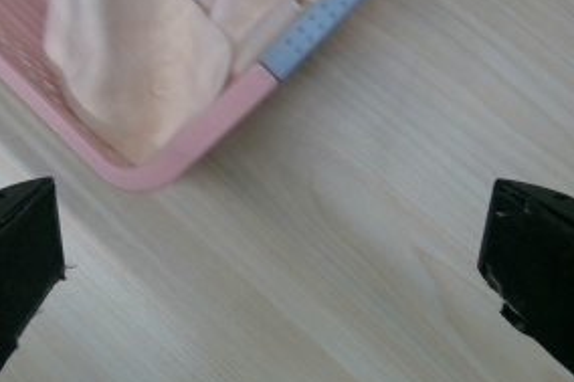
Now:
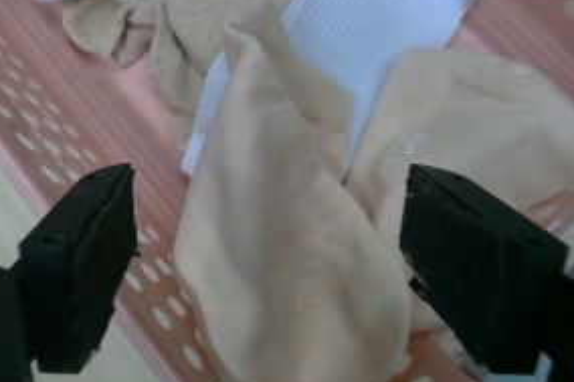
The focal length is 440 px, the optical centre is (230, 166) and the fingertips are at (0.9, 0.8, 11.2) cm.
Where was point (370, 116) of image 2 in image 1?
out of view
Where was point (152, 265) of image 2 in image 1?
[29, 62]
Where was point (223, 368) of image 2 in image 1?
[78, 106]
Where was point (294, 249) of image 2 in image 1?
[146, 39]
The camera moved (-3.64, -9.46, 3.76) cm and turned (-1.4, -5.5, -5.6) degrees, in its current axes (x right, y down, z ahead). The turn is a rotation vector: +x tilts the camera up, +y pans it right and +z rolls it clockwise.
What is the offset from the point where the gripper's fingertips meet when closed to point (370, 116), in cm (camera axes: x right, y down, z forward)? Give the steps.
Match in image 1: out of view, so can't triangulate
Estimated depth: about 18.4 cm
Right of the camera = (x - centre x) * depth / focal length = (370 - 230) * 18.4 / 440 = 5.9 cm
Down from the camera = (y - centre y) * depth / focal length = (116 - 166) * 18.4 / 440 = -2.1 cm
From the fingertips = (right, down, depth) - fingertips = (5.9, -2.1, 18.4) - (0.9, 0.8, 11.2) = (5.0, -2.9, 7.2) cm
Between the fingers? no
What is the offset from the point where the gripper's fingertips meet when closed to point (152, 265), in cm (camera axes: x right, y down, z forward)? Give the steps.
Match in image 1: (29, 62)
Lens distortion: small
Corrected for the turn = (29, 62) rotated by (1.4, 5.5, 5.6) degrees = (88, 38)
Shift in y = 38 - 265 = -227 px
Pixels from centre = 38 - 166 = -128 px
Depth = (focal length * move down - pixels from centre * move ahead) / shift = (440 * (-9.46) - (-128) * 3.76) / (-227) = (-4162.4 - (-481.28)) / (-227) = -3681.12 / (-227) = 16.2 cm
Right of the camera = (x - centre x) * depth / focal length = (152 - 230) * 16.2 / 440 = -2.9 cm
Down from the camera = (y - centre y) * depth / focal length = (265 - 166) * 16.2 / 440 = 3.6 cm
From the fingertips = (right, down, depth) - fingertips = (-2.9, 3.6, 16.2) - (0.9, 0.8, 11.2) = (-3.8, 2.8, 5.0) cm
Between the fingers? no
